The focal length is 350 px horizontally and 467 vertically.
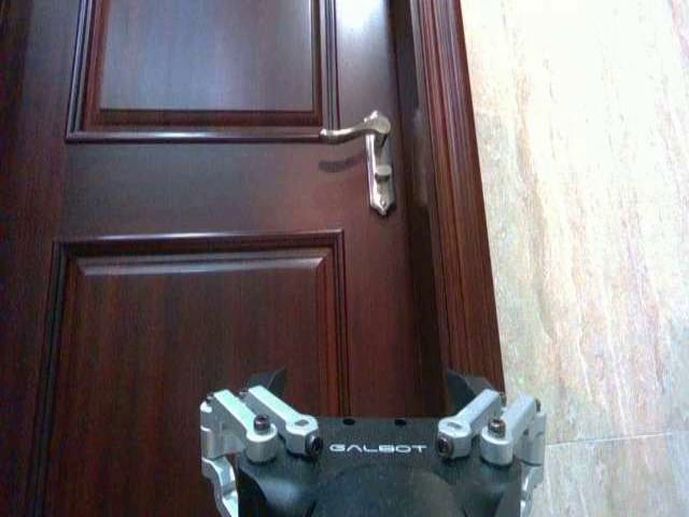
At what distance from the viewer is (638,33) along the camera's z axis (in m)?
0.603

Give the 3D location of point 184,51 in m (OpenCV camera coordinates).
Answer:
(-0.290, -0.267, 0.610)

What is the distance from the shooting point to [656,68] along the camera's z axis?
0.591 metres

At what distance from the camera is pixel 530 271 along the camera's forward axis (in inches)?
19.48

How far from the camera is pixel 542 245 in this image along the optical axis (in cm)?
50.5

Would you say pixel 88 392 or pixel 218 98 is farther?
pixel 218 98

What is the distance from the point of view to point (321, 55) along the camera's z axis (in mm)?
638

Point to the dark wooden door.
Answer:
[206, 270]

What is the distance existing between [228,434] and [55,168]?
0.586 metres

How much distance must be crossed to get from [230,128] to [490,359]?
0.481 m

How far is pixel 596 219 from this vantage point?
1.714 ft

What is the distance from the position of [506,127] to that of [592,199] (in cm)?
15.2

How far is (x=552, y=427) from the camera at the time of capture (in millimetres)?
456

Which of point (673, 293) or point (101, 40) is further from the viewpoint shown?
point (101, 40)

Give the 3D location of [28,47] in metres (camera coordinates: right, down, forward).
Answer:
(-0.534, -0.256, 0.581)

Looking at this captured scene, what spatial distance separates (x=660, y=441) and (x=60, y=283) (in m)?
0.854

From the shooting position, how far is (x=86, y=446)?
47.8cm
